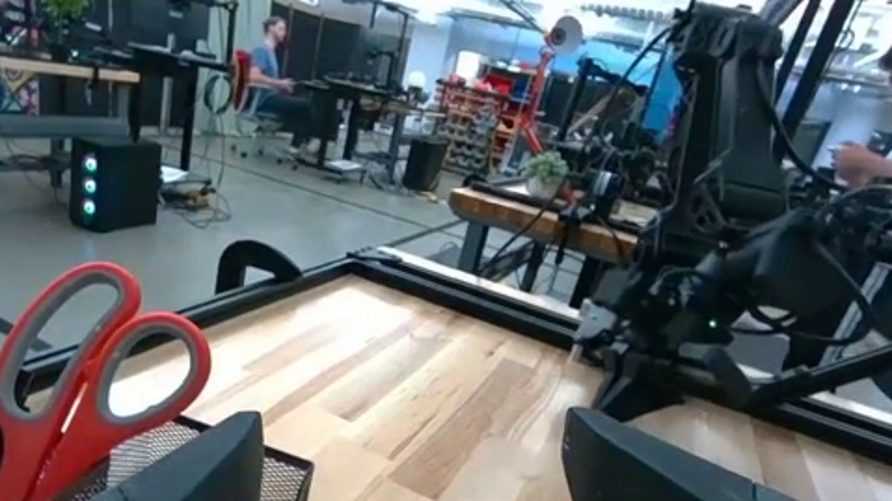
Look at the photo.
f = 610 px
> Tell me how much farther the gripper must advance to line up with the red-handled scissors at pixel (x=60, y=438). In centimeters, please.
around 10 centimeters
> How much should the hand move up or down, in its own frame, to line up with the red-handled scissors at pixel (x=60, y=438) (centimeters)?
6 centimeters down
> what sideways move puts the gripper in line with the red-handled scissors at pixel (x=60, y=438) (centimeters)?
13 centimeters left
